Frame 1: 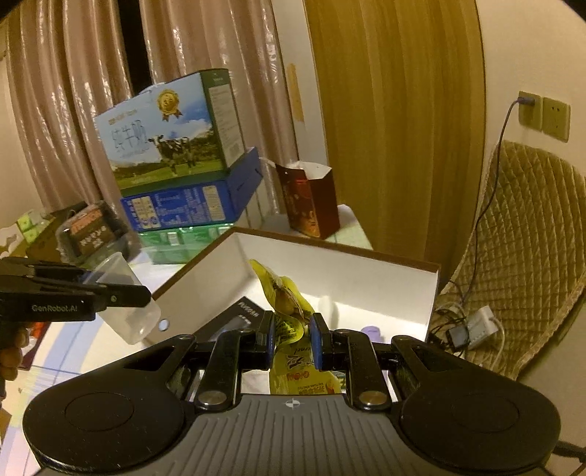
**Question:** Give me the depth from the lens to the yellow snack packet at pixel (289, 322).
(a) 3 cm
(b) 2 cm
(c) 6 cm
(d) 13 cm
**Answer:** (d)

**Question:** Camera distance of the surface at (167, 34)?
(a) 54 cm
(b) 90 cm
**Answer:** (b)

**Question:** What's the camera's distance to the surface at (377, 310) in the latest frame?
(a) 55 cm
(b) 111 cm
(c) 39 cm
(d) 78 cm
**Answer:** (c)

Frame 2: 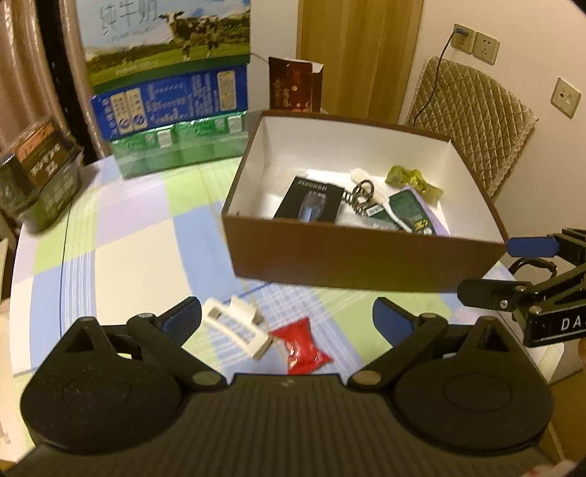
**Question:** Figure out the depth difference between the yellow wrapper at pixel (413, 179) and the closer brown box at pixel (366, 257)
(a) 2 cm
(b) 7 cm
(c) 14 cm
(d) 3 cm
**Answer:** (c)

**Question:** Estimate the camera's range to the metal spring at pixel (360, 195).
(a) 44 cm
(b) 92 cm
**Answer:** (a)

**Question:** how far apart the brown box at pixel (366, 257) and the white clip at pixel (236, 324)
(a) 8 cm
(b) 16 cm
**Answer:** (b)

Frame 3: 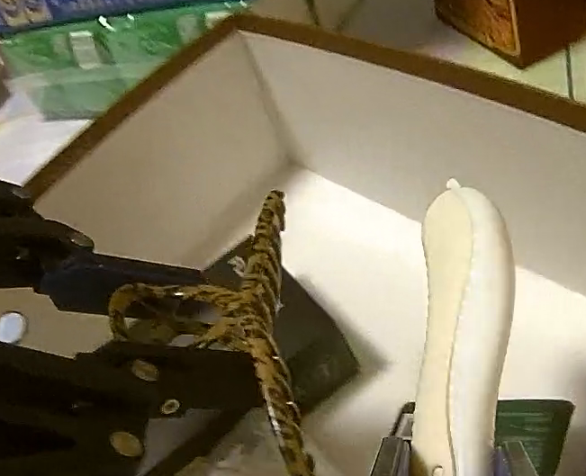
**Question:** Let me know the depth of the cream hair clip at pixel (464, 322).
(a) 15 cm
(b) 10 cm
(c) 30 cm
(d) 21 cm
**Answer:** (a)

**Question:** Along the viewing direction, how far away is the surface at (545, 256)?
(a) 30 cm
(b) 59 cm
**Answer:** (a)

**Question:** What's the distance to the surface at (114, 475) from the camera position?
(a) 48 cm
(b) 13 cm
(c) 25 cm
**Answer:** (b)

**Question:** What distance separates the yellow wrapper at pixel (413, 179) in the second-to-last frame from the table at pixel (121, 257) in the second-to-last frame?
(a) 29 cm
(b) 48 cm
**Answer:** (b)

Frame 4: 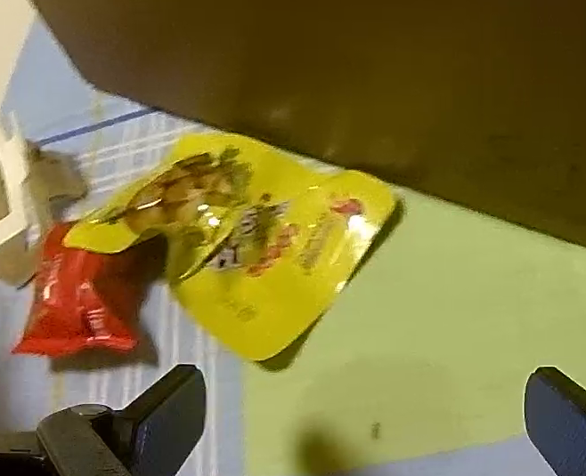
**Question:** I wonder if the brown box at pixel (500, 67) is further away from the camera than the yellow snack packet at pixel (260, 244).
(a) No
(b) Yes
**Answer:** (a)

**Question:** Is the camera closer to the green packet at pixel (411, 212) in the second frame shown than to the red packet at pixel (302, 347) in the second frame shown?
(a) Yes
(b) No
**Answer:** (b)

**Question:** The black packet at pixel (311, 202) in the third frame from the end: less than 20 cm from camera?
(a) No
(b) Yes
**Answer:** (a)

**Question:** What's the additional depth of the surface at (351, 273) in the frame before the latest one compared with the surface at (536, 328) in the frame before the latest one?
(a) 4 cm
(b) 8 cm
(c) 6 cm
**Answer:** (c)

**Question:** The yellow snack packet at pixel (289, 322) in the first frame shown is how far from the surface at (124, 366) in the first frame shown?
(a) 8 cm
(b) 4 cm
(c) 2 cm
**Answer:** (a)

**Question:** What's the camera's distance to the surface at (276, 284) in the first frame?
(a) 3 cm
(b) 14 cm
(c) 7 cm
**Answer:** (b)

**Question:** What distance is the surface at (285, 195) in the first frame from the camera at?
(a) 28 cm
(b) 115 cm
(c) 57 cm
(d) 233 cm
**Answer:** (c)

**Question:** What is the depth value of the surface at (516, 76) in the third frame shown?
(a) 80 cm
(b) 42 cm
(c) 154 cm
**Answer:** (b)

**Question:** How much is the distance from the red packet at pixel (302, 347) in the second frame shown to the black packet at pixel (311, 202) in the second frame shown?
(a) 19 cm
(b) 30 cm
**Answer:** (a)

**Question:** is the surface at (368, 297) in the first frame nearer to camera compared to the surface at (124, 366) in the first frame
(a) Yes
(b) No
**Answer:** (b)

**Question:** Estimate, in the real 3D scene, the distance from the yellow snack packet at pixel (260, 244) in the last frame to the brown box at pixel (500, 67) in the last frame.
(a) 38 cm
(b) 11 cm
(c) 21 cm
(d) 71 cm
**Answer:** (b)

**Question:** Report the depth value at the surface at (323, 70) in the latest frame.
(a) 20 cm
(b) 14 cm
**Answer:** (a)

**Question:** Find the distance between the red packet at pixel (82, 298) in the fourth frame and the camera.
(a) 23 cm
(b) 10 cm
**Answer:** (a)

